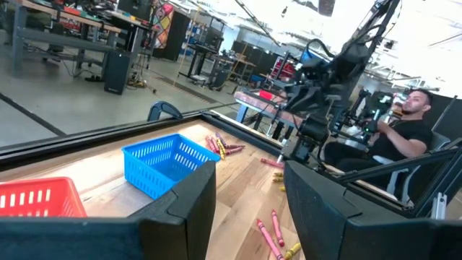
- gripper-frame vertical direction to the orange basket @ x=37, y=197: down
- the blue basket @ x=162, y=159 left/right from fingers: left: 15.0cm
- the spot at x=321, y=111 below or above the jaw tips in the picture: above
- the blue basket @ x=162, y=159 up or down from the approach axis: down
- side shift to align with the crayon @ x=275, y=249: right: 5.5cm
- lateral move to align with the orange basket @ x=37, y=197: left: 21.7cm
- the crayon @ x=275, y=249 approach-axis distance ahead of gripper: 17.7cm
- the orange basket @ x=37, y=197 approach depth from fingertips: 10.9cm
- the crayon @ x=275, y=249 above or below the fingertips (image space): below
